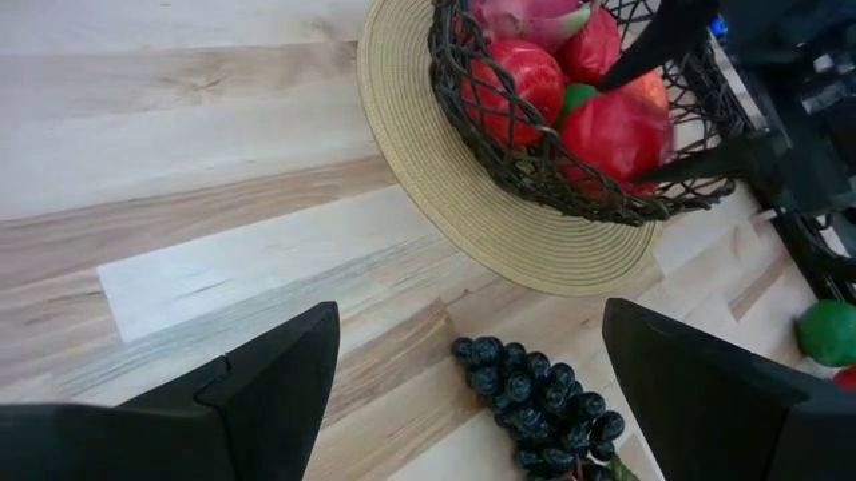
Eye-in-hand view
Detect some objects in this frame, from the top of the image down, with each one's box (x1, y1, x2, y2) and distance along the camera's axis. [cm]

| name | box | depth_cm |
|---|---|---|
| round woven placemat | [357, 0, 657, 295] | 37.8 |
| red bell pepper | [461, 40, 564, 147] | 32.2 |
| green fruit | [554, 84, 599, 131] | 34.5 |
| red bell pepper | [560, 91, 673, 200] | 30.5 |
| green fruit | [797, 301, 856, 367] | 51.1 |
| black grape bunch | [452, 337, 625, 481] | 28.1 |

